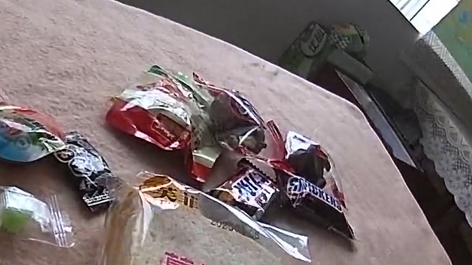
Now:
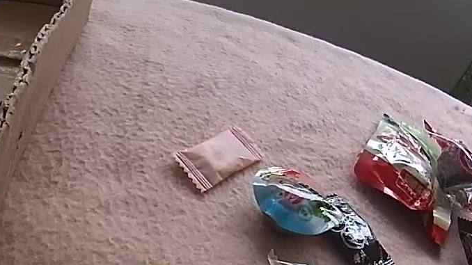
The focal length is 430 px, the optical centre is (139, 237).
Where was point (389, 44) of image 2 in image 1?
[214, 13]
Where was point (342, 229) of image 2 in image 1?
[67, 159]
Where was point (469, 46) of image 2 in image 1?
[300, 18]
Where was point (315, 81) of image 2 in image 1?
[88, 34]
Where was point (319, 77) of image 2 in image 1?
[94, 31]
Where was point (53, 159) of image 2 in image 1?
out of view
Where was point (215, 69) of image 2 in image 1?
out of view
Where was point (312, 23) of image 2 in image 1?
out of view
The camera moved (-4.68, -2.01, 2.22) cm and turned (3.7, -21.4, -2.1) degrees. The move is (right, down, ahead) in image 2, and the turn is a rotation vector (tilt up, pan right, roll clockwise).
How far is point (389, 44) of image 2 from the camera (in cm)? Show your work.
Same point in image 1: (214, 13)
Lens distortion: too large to triangulate
Depth ≈ 74.5 cm
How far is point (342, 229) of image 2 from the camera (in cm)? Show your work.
Same point in image 1: (67, 159)
Lens distortion: too large to triangulate
Depth ≈ 17.7 cm
